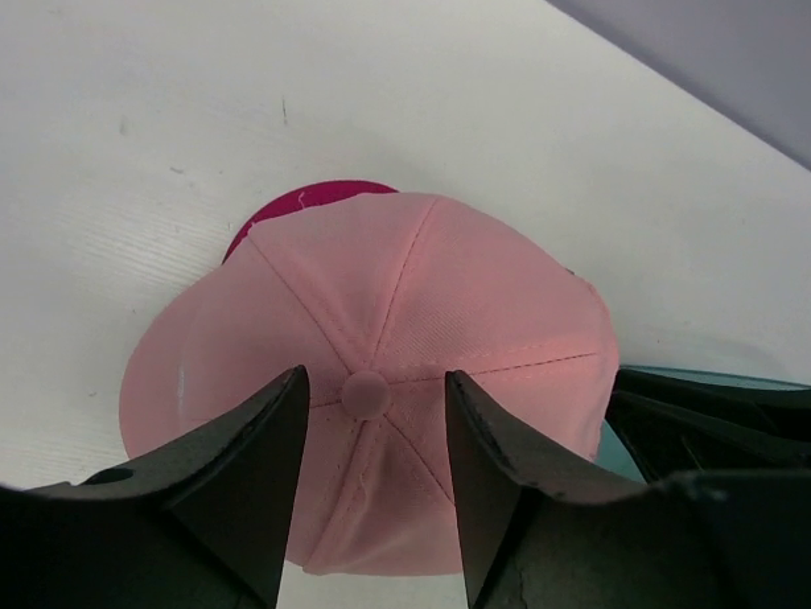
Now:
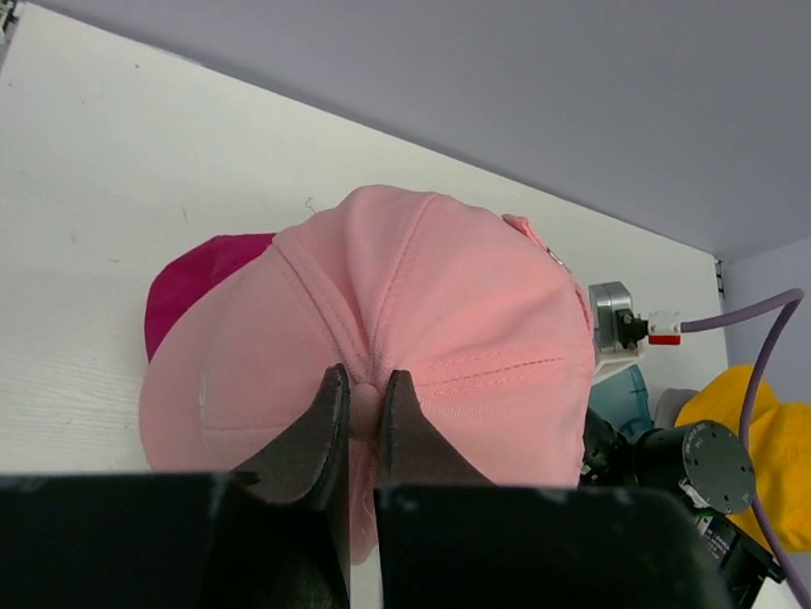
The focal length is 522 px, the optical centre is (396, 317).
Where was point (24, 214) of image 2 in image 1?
[57, 79]
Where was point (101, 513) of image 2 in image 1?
on the gripper
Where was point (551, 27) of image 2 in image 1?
out of view
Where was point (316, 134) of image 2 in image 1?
[492, 14]
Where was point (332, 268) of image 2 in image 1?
moved
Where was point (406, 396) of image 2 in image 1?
on the gripper
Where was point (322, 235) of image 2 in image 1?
moved
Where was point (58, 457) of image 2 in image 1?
[73, 439]
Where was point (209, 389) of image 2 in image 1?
moved
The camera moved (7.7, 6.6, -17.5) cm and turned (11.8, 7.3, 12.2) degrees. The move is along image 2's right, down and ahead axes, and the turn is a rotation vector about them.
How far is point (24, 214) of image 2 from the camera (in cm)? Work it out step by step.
Match in image 1: (57, 79)
Lens distortion: small
With the camera's turn undone = (57, 79) rotated by (-11.8, -7.3, -12.2) degrees = (-57, 267)
Disparity in x = -57 - 24 = -81 px
Pixels from centre = -57 - 396 = -453 px
Depth = (focal length * move right - pixels from centre * move ahead) / disparity = (522 * 7.7 - (-453) * (-17.5)) / (-81) = (4019.4 - 7927.5) / (-81) = -3908.1 / (-81) = 48.2 cm
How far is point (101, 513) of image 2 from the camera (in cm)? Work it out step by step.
Match in image 1: it moves with the camera, so can't triangulate
Depth ≈ 3.1 cm
